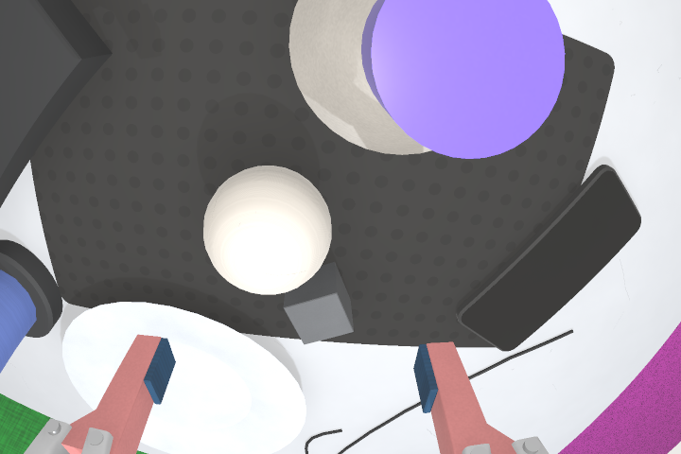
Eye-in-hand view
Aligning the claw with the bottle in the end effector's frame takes 2.6 centimetres to the right and 8.9 centimetres up.
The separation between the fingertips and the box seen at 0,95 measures 21.1 centimetres.
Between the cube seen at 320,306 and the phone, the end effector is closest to the cube.
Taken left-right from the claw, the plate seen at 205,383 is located 9.3 centimetres to the left.
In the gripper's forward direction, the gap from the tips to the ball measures 6.1 centimetres.
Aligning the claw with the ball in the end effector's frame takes 1.4 centimetres to the left and 1.3 centimetres up.
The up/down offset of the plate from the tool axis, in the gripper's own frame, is 16.8 centimetres down.
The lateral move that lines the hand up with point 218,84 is 4.6 centimetres to the left.
